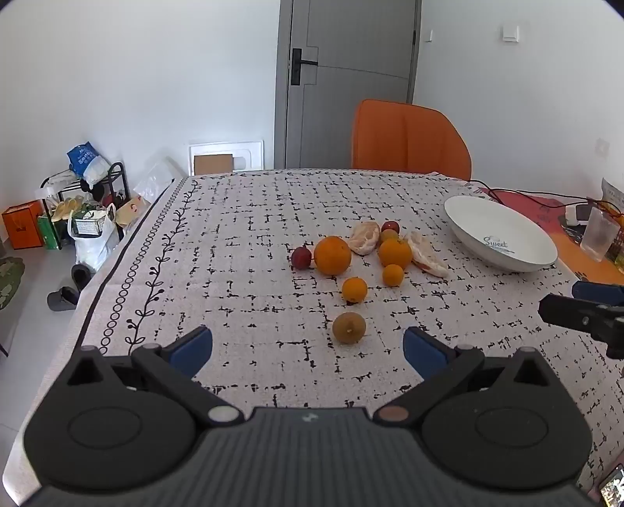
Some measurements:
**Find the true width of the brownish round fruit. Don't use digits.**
Three centimetres.

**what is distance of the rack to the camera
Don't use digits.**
One hundred fifty centimetres.

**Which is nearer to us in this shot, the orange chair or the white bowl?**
The white bowl.

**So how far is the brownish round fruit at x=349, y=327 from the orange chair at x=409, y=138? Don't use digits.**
Eighty-five centimetres.

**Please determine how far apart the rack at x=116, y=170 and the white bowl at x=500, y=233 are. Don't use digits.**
One hundred ninety-seven centimetres.

